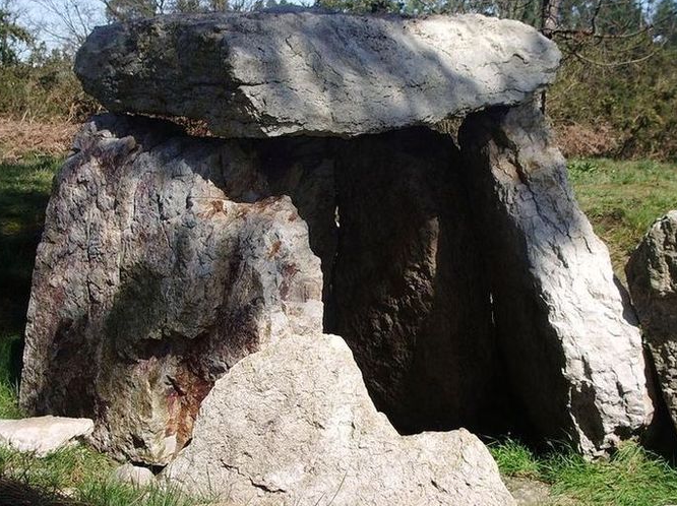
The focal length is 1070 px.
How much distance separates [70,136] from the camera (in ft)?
40.5

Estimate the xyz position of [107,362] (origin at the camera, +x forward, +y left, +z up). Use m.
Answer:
(5.25, 1.14, -0.54)

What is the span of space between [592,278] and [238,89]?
201 centimetres

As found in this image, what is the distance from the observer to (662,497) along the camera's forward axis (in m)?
4.99

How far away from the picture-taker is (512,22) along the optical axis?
19.0ft

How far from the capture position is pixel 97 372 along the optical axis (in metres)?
5.31

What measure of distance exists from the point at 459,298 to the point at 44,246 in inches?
96.2

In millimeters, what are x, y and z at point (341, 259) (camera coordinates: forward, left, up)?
(6758, -16, -42)

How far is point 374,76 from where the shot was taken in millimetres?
5103

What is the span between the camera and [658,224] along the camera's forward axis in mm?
5030

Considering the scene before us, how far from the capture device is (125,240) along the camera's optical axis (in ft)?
17.4

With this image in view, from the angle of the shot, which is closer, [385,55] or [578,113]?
[385,55]

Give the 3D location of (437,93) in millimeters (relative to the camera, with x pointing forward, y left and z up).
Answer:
(5245, -486, 780)

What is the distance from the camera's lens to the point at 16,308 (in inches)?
266

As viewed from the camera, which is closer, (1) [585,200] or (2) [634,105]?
(1) [585,200]

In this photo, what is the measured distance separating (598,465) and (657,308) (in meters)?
0.84

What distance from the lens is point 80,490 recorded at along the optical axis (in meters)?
4.22

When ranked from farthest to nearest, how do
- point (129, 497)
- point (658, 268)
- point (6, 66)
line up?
1. point (6, 66)
2. point (658, 268)
3. point (129, 497)

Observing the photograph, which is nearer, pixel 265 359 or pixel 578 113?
pixel 265 359

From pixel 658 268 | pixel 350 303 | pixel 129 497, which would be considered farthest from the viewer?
pixel 350 303

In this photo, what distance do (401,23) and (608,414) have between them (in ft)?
7.27

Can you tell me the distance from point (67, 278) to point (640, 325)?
2.89m

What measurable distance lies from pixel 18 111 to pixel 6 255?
738cm
